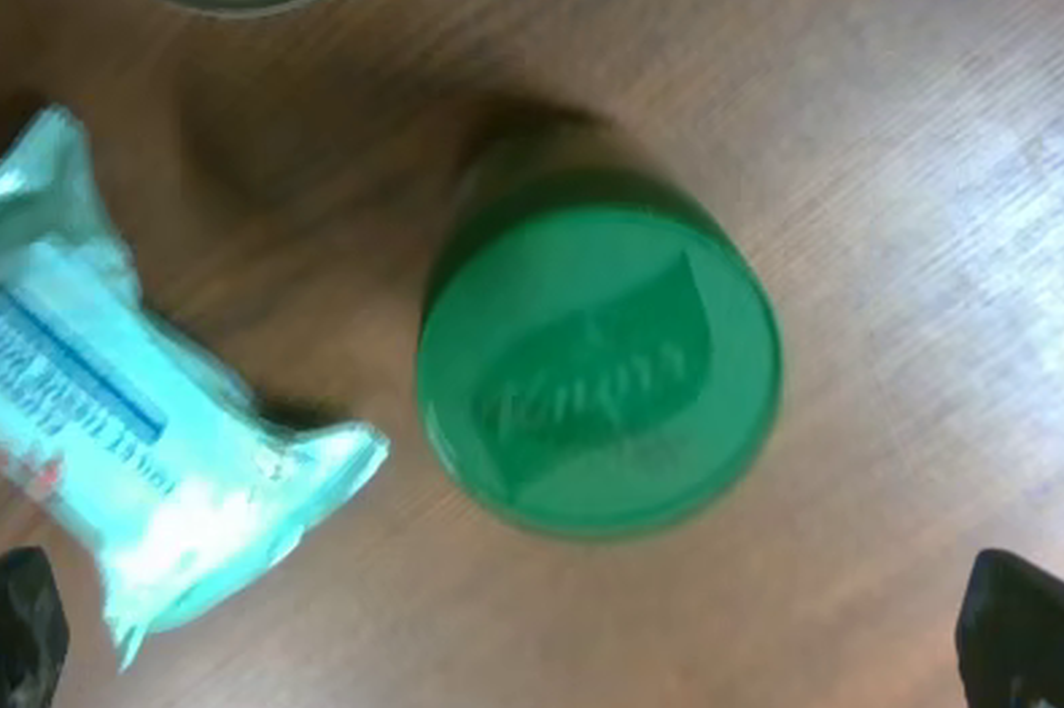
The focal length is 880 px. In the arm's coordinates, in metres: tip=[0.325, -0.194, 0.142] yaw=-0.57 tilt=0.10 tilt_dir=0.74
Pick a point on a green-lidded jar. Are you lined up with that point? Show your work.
Green-lidded jar: at (599, 348)
Going straight down, the gripper lands at: (509, 360)
Error right in the image ≈ 0.016 m
Error up in the image ≈ 0.003 m
Image right, in the arm's axes = (cos(yaw), sin(yaw)) = (cos(-0.57), sin(-0.57)) = (0.842, -0.540)
Image up, in the arm's axes = (-sin(yaw), cos(yaw)) = (0.540, 0.842)
Move = error right × image right + error up × image up = 0.016 × (0.842, -0.540) + 0.003 × (0.540, 0.842) = (0.015, -0.006) m
Target = tip + move = (0.325, -0.194) + (0.015, -0.006) = (0.340, -0.200) m
Distance to move = √(0.015² + (-0.006)²) = 0.016 m
Lined up (within 0.02 m)? 0.016 < 0.02, so yes
